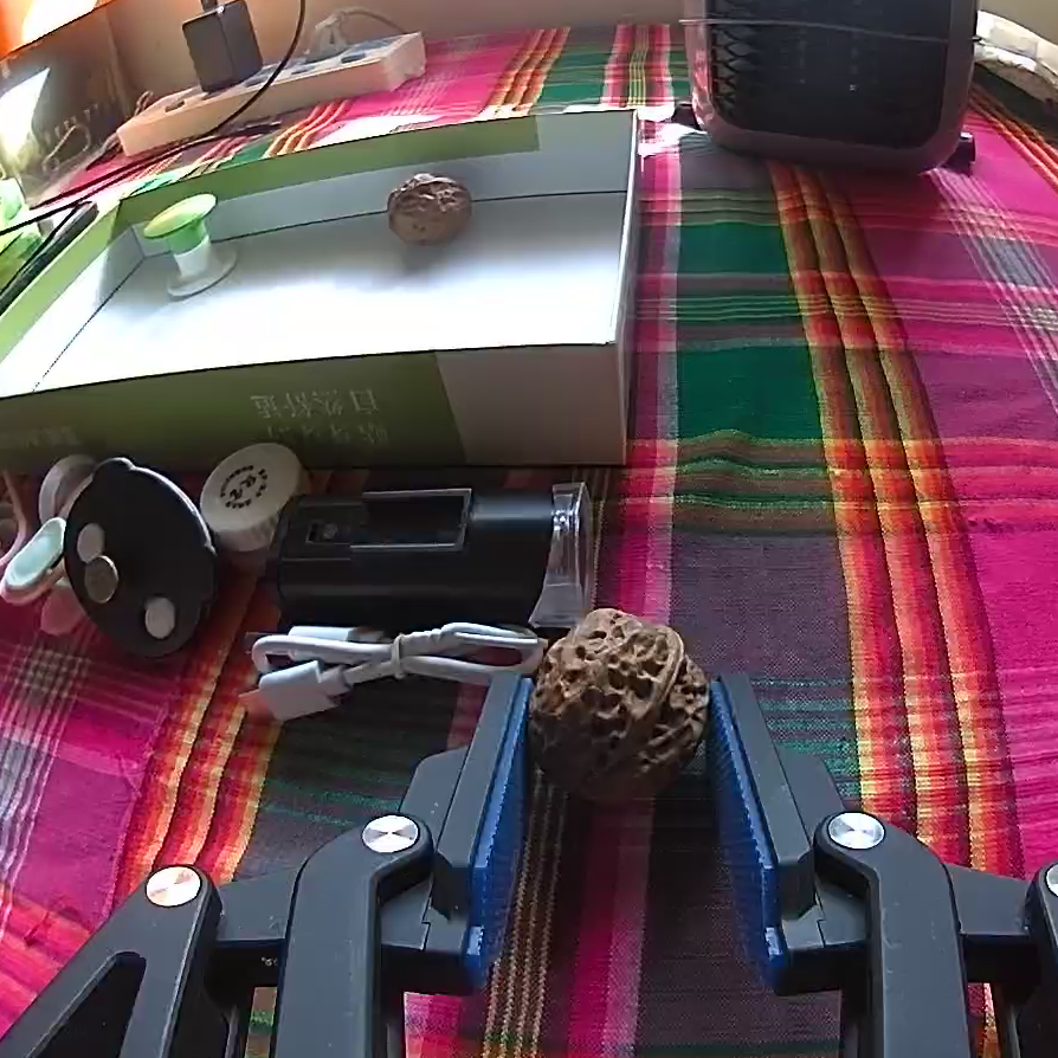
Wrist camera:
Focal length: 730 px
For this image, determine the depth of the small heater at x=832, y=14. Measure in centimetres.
~22 centimetres
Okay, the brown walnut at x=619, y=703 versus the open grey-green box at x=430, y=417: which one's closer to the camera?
the brown walnut
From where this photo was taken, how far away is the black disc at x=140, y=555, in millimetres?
~140 millimetres
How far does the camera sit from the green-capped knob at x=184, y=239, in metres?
~0.24 metres
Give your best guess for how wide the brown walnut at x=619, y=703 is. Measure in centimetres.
~3 centimetres
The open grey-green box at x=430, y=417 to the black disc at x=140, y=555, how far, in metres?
~0.08 metres
